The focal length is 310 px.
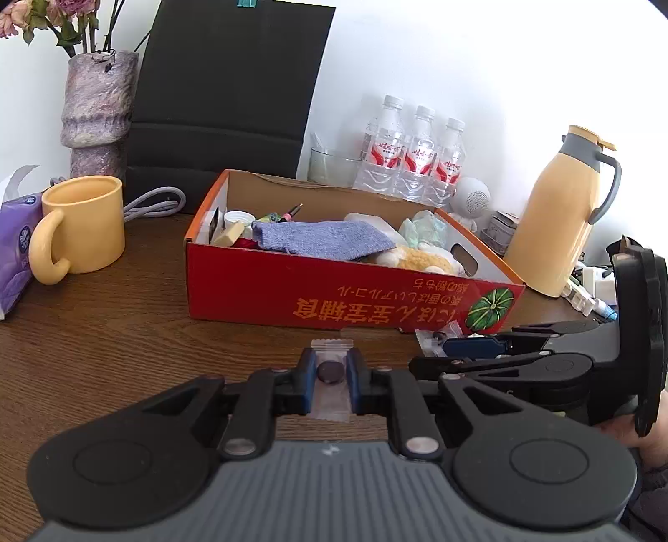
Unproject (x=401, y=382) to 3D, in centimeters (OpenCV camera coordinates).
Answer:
(2.1, 3.2, 9.2)

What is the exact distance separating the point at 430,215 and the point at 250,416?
0.42m

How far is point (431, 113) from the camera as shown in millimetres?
476

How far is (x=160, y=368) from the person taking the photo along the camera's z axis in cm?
19.1

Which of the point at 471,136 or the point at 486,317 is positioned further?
the point at 471,136

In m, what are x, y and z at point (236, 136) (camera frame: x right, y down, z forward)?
(-0.130, -0.195, 0.381)

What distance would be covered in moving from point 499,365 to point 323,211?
34.0 centimetres

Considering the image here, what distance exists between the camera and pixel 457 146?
49.9 cm

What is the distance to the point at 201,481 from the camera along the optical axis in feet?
0.15

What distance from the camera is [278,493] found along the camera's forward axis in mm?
46

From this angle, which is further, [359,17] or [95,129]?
[359,17]

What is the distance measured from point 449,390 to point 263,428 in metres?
0.05

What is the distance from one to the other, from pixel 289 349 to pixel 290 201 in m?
0.25

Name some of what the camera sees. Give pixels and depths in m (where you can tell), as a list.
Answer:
- red box [335, 292]: 0.249 m
- blue cloth [321, 237]: 0.335 m
- worktop [104, 342]: 0.192 m
- clear-wrapped sweet [331, 372]
- yellow jug [555, 216]: 0.430 m

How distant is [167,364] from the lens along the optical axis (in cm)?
19.7

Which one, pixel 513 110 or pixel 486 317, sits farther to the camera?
pixel 513 110

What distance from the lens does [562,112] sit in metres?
0.52

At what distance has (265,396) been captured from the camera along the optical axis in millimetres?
81
